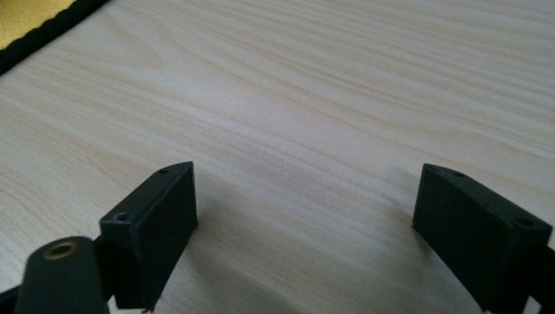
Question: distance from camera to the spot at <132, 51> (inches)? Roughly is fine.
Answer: Roughly 6 inches.

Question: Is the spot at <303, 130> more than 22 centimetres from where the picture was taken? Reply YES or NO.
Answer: NO.

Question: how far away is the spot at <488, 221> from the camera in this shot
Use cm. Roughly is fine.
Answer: Roughly 6 centimetres.

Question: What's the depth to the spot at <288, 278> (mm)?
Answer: Roughly 94 millimetres.

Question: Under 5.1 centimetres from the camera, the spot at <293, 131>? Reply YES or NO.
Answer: NO.

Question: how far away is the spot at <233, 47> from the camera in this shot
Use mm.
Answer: Roughly 148 millimetres.

